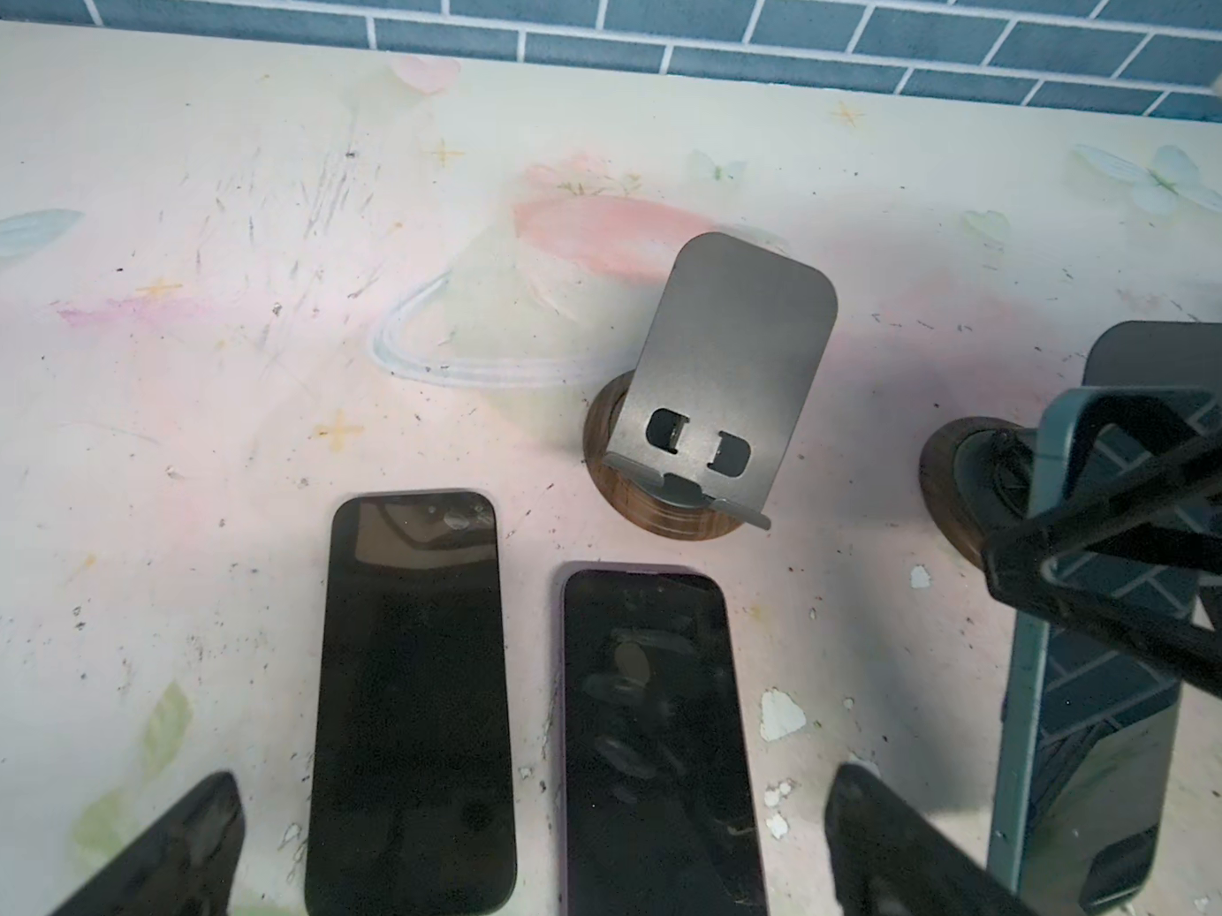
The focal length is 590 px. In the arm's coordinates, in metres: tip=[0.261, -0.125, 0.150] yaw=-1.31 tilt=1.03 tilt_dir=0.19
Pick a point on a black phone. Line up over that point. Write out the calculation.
Black phone: at (413, 822)
Where the gripper would land: (477, 828)
Gap right in the picture: about -0.023 m
Gap up in the picture: about 0.002 m
Picture right, in the arm's axes = (cos(yaw), sin(yaw)) = (cos(-1.31), sin(-1.31)) = (0.258, -0.966)
Picture up, in the arm's axes = (-sin(yaw), cos(yaw)) = (0.966, 0.258)
Move = gap right * picture right + gap up * picture up = -0.023 * (0.258, -0.966) + 0.002 * (0.966, 0.258) = (-0.004, 0.023) m
New position = tip + move = (0.261, -0.125) + (-0.004, 0.023) = (0.257, -0.102) m
Distance to move = sqrt((-0.004)^2 + 0.023^2) = 0.023 m
Already lined up (within 0.02 m)? 0.023 >= 0.02, so no
